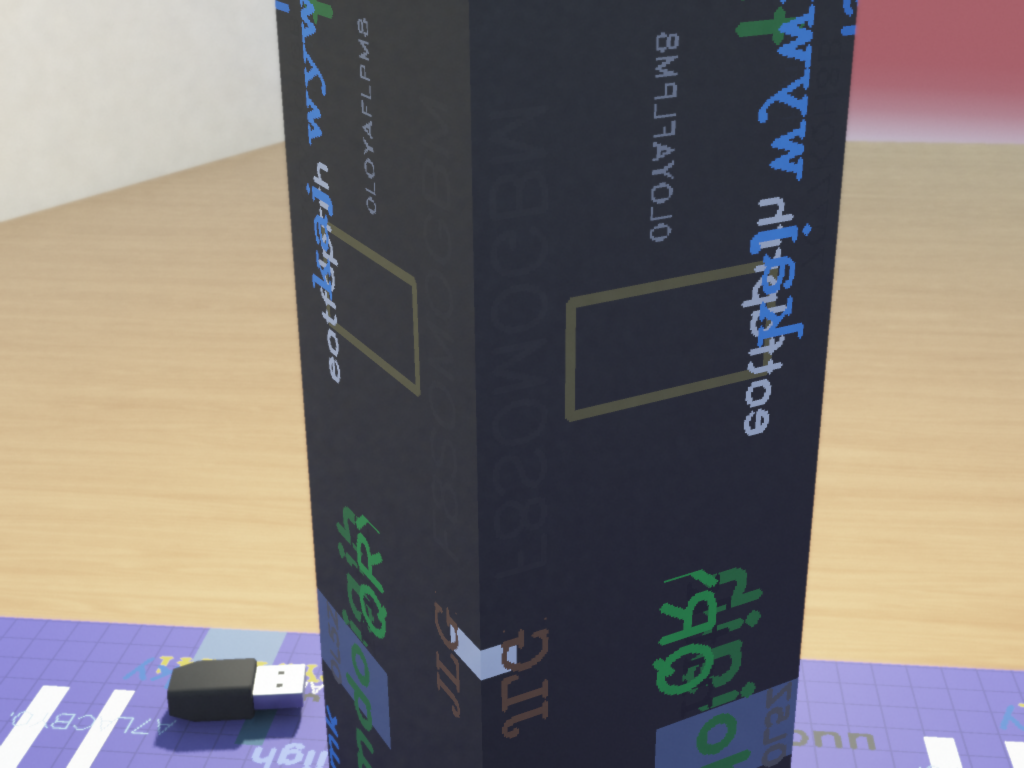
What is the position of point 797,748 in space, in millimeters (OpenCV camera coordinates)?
(67, 85, 324)

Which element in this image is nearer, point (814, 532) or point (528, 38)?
point (528, 38)

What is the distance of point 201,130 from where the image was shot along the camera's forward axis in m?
4.324

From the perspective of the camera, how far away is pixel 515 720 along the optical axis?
8.67 inches

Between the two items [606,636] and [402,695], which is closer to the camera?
[606,636]

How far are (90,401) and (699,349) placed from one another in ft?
8.411

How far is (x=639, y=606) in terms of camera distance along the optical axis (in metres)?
0.225

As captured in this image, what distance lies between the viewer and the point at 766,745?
25.3 centimetres

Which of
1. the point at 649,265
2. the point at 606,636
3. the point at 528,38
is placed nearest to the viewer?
the point at 528,38

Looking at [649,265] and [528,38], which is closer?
[528,38]

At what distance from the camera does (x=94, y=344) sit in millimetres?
2915

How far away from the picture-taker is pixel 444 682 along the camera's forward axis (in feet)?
0.747

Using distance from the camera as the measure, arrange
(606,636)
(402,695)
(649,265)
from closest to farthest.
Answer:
1. (649,265)
2. (606,636)
3. (402,695)

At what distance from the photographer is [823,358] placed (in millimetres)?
226

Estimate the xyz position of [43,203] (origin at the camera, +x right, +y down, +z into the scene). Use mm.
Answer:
(-1310, -505, 3879)

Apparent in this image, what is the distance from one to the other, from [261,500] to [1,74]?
198.2 centimetres

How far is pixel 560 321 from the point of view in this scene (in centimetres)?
19.8

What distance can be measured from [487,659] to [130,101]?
4.101 m

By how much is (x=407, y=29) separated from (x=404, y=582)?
93 millimetres

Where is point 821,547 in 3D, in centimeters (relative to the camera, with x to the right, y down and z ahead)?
(47.0, 24.8, 210.6)

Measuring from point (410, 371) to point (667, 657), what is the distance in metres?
0.066

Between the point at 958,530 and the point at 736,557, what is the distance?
2.039 m

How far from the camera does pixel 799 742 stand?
12.86 inches
